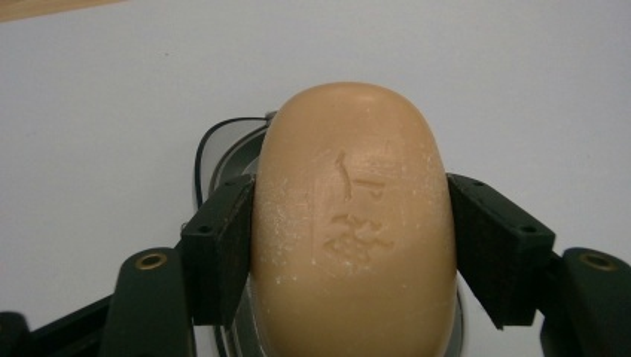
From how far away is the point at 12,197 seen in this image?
180mm

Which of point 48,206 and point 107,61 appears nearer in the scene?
point 48,206

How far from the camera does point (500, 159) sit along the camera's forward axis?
0.198 m

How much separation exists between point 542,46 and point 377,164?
0.253 meters

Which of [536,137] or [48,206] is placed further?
[536,137]

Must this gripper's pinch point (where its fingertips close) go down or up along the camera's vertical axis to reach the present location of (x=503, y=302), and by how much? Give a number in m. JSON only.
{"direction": "down", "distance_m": 0.020}

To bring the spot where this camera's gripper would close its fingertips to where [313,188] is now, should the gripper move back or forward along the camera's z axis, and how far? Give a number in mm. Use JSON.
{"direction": "back", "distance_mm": 35}

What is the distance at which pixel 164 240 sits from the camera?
169mm

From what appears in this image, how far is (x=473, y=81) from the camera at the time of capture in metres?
0.230

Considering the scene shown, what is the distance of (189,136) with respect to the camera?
0.202m

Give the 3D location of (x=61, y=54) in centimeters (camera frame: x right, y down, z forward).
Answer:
(-18.8, -9.2, 23.7)

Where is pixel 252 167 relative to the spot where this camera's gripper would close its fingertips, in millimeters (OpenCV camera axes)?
(-41, -13, 47)

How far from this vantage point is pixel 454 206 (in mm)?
89

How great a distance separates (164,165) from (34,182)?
0.073 meters

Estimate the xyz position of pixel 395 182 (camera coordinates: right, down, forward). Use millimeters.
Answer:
(20, 1, 80)

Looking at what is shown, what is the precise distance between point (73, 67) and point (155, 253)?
0.235 metres

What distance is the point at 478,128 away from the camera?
0.687 ft

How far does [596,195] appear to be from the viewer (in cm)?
18.7

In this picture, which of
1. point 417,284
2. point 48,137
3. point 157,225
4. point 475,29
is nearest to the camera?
point 417,284

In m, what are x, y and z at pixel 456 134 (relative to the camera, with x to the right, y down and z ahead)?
(0.090, -0.028, 0.207)

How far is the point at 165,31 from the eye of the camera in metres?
0.250

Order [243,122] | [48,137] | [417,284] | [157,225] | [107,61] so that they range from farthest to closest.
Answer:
[107,61]
[48,137]
[157,225]
[243,122]
[417,284]

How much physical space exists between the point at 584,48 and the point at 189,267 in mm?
320

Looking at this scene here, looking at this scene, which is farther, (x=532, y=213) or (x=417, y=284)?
(x=532, y=213)

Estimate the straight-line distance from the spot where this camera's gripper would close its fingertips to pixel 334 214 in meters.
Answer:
0.038

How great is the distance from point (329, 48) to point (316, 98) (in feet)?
0.556

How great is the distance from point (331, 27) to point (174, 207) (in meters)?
0.181
